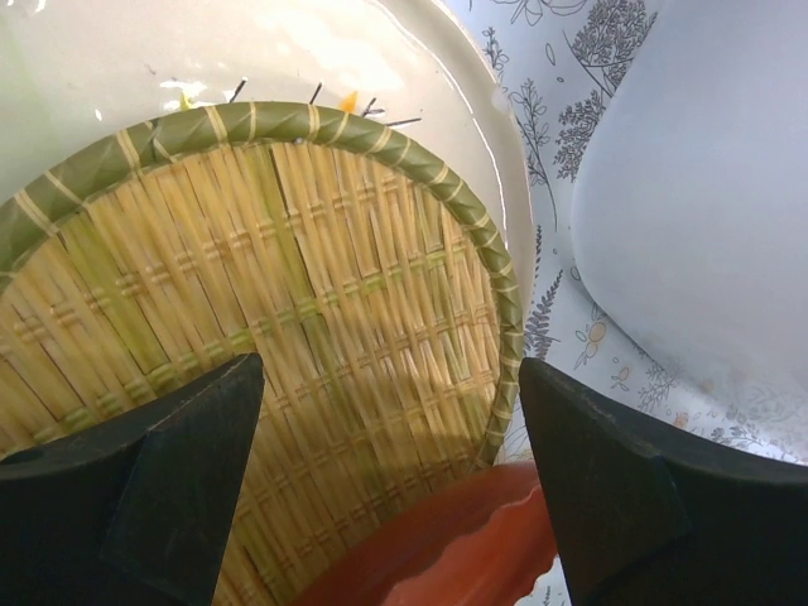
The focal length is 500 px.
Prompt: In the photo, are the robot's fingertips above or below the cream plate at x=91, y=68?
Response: Below

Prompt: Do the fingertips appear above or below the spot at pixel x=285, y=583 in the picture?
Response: Above

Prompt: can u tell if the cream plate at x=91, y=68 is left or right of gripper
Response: Left

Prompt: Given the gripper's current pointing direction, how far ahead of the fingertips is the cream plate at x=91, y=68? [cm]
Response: 3.9 cm

